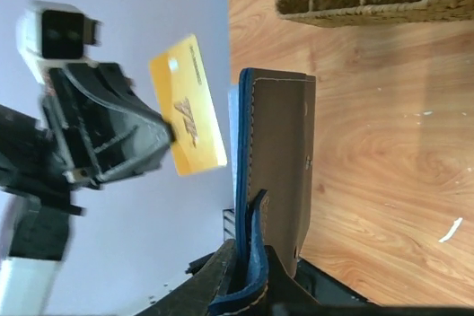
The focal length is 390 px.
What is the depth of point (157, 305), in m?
0.09
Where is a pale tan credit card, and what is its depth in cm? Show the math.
Pixel: (177, 69)
Opposite edges: (171, 48), (202, 170)
Span in the image = √((202 - 171)² + (170 - 48)²) = 126 px
Real span ≈ 8.4 cm
Distance from the camera = focal length · real span / span in the image = 390 · 8.4 / 126 = 26.0 cm
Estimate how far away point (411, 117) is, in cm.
36.2
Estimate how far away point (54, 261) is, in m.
0.42
